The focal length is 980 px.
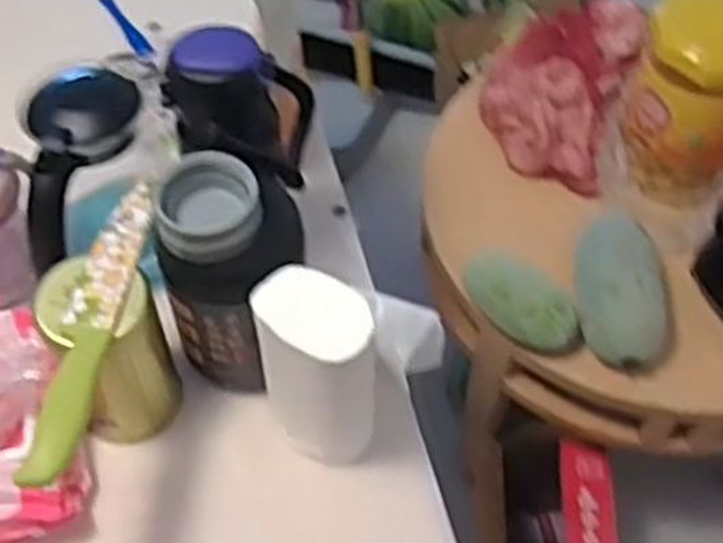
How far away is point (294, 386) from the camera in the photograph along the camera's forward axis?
69.5 cm

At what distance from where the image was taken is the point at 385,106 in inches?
76.06

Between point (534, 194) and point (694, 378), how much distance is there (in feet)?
0.937

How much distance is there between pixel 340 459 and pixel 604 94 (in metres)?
0.743

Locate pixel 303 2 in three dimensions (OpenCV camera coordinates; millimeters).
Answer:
(-127, -585, 2108)

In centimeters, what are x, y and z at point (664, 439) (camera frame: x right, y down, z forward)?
(35.0, 19.4, 115.0)

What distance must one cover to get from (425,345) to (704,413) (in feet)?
1.537

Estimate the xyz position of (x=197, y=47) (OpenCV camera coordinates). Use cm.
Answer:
(-11.9, -16.2, 69.9)

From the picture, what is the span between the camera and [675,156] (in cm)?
117.8

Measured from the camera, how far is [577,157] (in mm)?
1242

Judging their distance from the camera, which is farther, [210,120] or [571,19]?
[571,19]

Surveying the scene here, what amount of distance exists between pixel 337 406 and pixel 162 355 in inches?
6.23

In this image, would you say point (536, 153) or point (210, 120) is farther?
point (536, 153)

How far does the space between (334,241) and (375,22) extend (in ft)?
3.753

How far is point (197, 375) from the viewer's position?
80.5 cm

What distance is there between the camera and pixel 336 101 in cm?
172.5

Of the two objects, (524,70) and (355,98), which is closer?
(524,70)

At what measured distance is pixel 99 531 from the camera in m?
0.728

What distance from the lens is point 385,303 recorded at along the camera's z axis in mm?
743

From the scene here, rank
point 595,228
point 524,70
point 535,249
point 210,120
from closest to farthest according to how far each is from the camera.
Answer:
point 210,120 < point 595,228 < point 535,249 < point 524,70

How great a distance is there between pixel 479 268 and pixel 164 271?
48.5 centimetres

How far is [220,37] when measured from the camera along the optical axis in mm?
703

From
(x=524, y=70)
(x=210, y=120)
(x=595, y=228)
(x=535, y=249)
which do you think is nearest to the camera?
(x=210, y=120)
